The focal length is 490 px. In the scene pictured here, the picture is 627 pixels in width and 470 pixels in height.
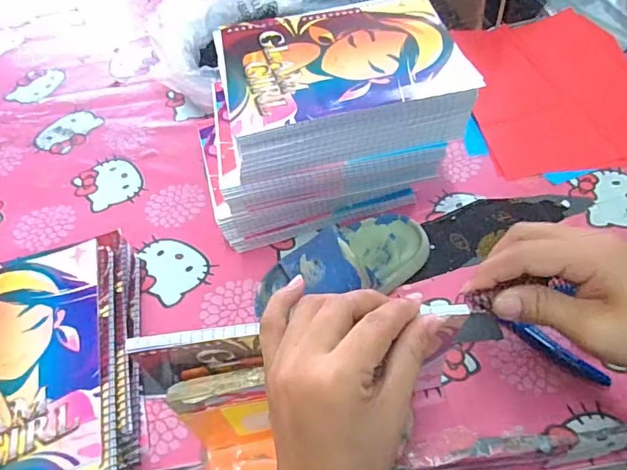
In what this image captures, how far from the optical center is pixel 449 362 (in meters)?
0.422

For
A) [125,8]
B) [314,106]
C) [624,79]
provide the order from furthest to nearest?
1. [125,8]
2. [624,79]
3. [314,106]

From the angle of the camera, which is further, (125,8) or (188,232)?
(125,8)

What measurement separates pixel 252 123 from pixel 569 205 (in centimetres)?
34.3

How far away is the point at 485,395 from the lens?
40.2 centimetres

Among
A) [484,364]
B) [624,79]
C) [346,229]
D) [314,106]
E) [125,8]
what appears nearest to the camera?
[314,106]

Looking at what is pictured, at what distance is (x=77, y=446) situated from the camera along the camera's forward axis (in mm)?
363

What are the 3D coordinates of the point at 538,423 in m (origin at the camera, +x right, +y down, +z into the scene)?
(0.173, 0.143, 0.387)

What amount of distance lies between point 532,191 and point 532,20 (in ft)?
1.089

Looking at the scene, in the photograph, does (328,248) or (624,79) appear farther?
(624,79)

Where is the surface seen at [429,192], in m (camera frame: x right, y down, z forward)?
(0.127, -0.048, 0.530)

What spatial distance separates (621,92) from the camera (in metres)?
0.592

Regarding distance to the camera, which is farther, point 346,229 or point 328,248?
point 346,229

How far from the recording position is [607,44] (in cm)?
64.5

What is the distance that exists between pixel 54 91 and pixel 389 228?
1.825 feet

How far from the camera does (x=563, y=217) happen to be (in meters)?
0.497

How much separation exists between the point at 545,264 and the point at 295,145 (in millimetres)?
206

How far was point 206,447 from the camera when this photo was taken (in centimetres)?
38.8

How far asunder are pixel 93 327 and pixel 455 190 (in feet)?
1.237

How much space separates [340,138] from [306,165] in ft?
0.122

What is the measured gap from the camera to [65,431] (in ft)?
1.221

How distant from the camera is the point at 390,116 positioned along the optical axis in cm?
38.7

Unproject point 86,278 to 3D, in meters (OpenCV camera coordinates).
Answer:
(-0.201, 0.037, 0.446)
